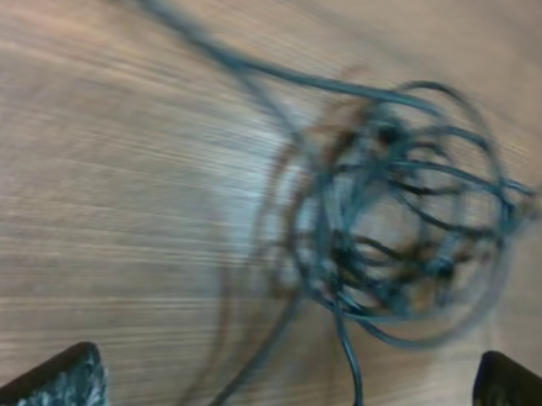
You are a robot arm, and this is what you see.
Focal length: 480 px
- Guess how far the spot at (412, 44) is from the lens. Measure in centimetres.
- Estimated at 25.6 centimetres.
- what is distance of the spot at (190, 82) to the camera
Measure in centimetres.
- The camera is 18.6 centimetres from the spot at (190, 82).
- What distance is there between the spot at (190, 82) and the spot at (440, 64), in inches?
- Just about 6.3 inches.
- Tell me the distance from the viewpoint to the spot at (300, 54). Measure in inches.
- Depth: 8.4 inches.
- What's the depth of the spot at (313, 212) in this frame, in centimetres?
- Its depth is about 23.4 centimetres.
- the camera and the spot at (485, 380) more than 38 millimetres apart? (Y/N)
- Y.
